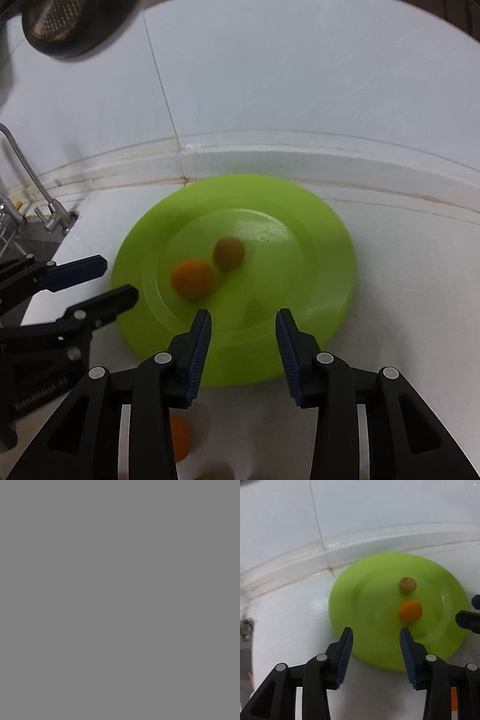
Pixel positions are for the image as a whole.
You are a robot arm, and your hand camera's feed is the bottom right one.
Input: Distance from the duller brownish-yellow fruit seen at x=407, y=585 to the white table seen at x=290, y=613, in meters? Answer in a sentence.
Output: The direct distance between the white table seen at x=290, y=613 and the duller brownish-yellow fruit seen at x=407, y=585 works out to 0.199 m.
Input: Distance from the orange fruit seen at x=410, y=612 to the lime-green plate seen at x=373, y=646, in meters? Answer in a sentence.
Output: The direct distance between the lime-green plate seen at x=373, y=646 and the orange fruit seen at x=410, y=612 works out to 0.061 m.
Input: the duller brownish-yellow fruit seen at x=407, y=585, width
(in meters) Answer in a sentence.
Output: The real-world width of the duller brownish-yellow fruit seen at x=407, y=585 is close to 0.029 m.
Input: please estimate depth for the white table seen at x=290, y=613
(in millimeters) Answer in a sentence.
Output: Measured from the camera, the white table seen at x=290, y=613 is 207 mm away.
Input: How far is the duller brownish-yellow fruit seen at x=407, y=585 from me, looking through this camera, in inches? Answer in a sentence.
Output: Along the camera's viewing axis, the duller brownish-yellow fruit seen at x=407, y=585 is 8.5 in out.
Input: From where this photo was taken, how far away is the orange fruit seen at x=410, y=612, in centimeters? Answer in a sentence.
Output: From where the picture was taken, the orange fruit seen at x=410, y=612 is about 17.1 cm away.
